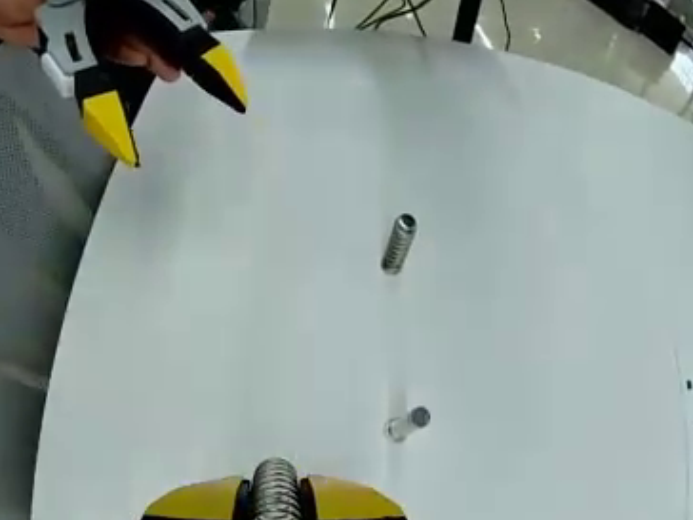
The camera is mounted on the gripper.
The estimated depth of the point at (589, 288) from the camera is 32.6 cm.
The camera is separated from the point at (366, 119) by 40.1 cm.
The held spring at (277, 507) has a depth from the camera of 9.4 cm.
